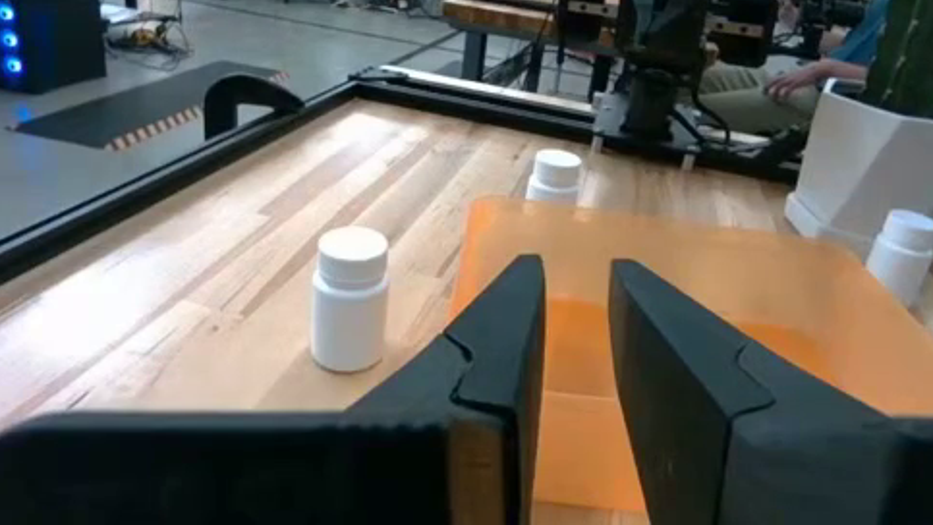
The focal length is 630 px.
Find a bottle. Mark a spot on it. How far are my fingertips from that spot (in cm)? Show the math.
Where the fingertips would meet: pixel (584, 292), depth ≈ 11.0 cm
Bottle: pixel (352, 257), depth ≈ 31.2 cm
Forward = object depth - fingertip depth = 31.2 - 11.0 = 20.2 cm
Right of the fingertips ≈ -9.7 cm
Down from the fingertips ≈ 1.8 cm
Distance = sqrt(forward^2 + right^2 + down^2) = sqrt(20.2^2 + (-9.7)^2 + 1.8^2) = 22.5 cm
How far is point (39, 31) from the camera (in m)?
3.02
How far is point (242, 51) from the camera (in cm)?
363.0
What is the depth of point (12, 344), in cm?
31.8
